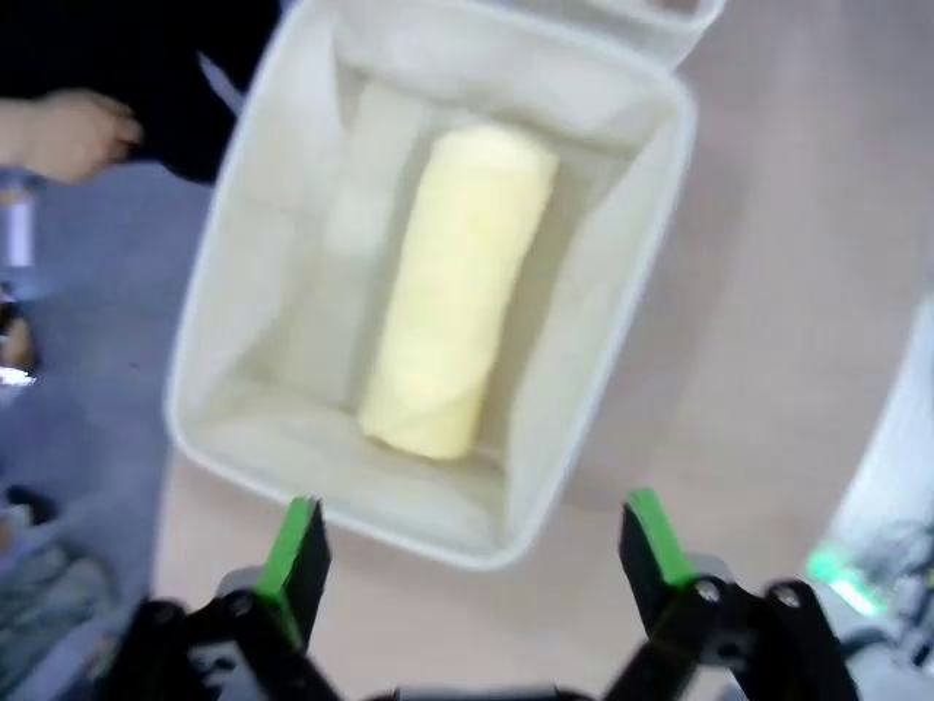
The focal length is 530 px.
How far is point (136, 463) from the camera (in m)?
1.31
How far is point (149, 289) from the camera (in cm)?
123.4
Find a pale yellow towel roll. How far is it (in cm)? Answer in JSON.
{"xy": [485, 189], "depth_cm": 30.4}
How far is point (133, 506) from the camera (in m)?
1.34
